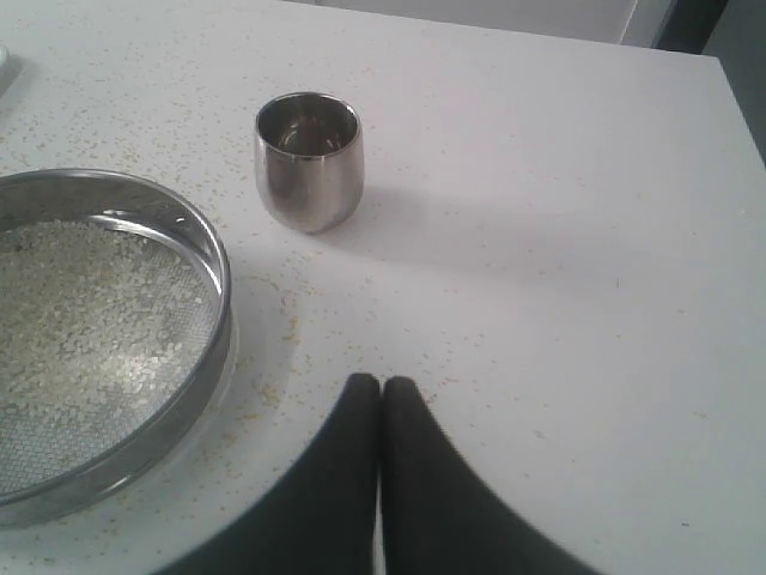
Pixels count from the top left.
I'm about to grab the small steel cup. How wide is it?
It measures about 6.8 centimetres.
